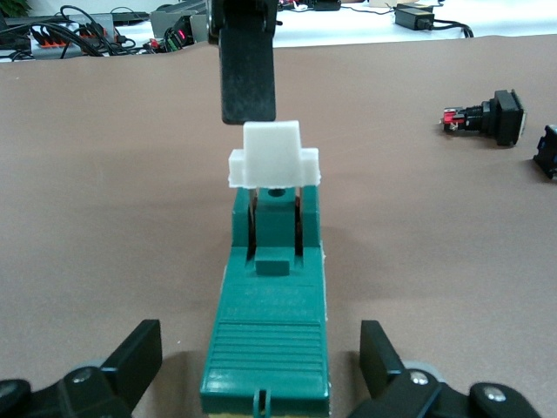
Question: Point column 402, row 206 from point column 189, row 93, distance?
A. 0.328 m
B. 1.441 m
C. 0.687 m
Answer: A.

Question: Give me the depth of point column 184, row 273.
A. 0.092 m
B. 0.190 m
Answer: B.

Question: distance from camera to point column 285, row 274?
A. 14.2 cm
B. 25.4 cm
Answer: A.

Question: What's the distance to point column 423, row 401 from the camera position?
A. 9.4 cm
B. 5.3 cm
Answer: A.

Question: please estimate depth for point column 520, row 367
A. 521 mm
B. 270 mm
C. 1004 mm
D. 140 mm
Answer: D.

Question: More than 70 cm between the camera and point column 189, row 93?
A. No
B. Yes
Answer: A.

